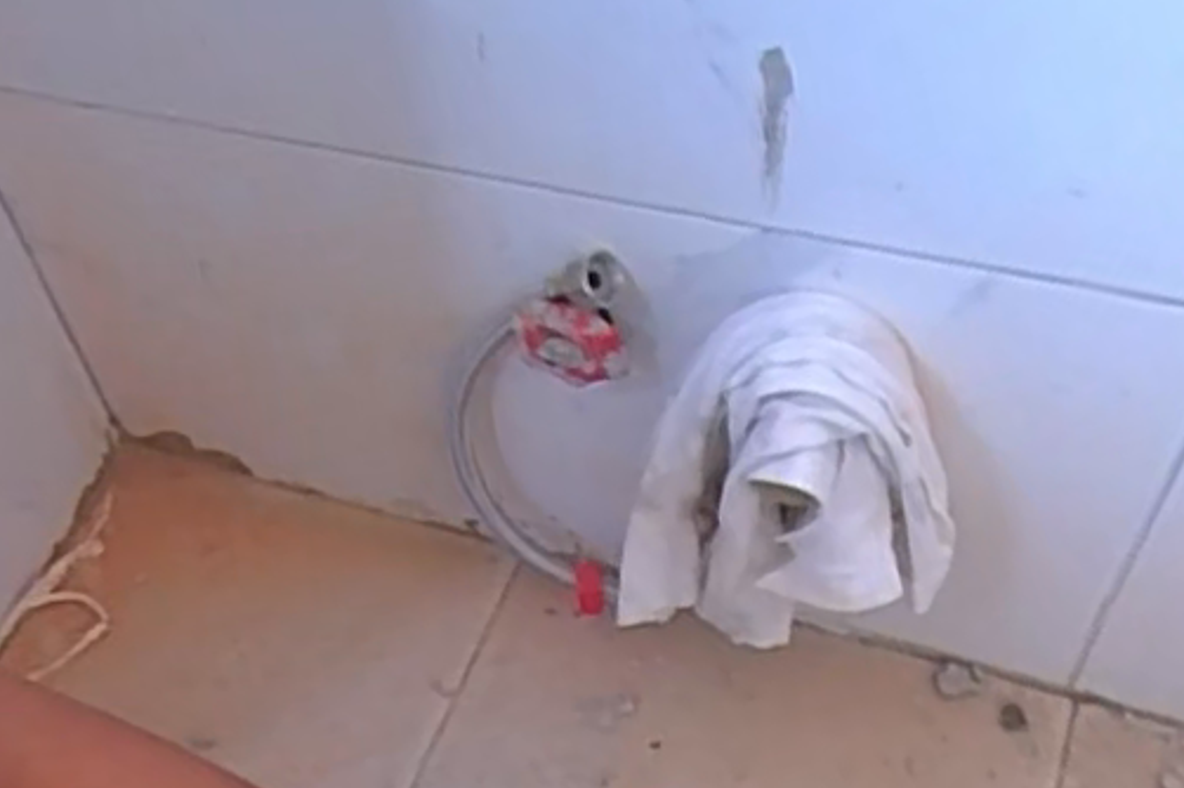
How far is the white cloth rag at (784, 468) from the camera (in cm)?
57.1
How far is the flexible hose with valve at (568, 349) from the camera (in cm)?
65.9
